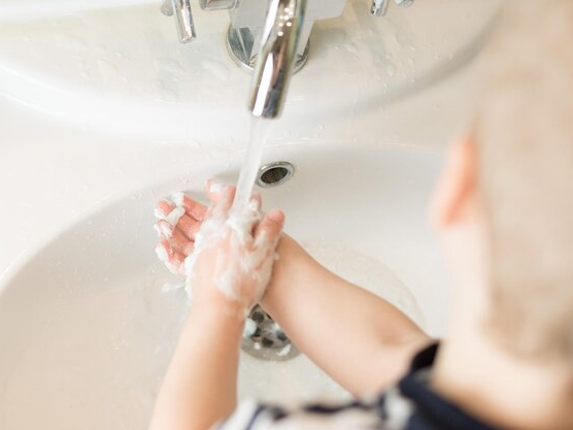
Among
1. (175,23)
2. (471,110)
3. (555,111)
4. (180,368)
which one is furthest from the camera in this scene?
(175,23)

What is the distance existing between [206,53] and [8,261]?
0.26 metres

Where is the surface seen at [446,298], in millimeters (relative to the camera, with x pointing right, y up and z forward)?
(161, -84, 790)

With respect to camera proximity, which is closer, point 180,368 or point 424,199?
point 180,368

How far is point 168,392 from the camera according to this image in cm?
59

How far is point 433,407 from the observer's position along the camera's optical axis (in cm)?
41

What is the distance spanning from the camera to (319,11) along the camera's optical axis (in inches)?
26.8

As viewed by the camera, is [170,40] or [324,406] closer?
[324,406]

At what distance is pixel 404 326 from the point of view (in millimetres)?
636

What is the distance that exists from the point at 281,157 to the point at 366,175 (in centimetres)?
9

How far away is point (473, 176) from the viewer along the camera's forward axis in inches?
14.5

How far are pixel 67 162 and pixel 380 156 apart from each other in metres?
0.28

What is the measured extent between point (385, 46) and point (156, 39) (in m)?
0.22

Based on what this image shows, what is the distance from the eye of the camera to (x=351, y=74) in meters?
0.73

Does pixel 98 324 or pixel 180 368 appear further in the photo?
pixel 98 324

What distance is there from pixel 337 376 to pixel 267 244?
0.40 ft

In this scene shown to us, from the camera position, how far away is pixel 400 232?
0.81m

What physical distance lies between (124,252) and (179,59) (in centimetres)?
18

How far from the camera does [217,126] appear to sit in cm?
71

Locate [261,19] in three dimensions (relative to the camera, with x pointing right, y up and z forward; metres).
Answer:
(-0.02, 0.17, 0.66)

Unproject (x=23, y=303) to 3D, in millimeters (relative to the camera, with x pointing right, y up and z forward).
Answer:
(-218, -74, 651)

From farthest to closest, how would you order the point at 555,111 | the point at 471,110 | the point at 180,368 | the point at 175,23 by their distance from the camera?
the point at 175,23 → the point at 180,368 → the point at 471,110 → the point at 555,111

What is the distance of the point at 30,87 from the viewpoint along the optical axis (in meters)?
0.70
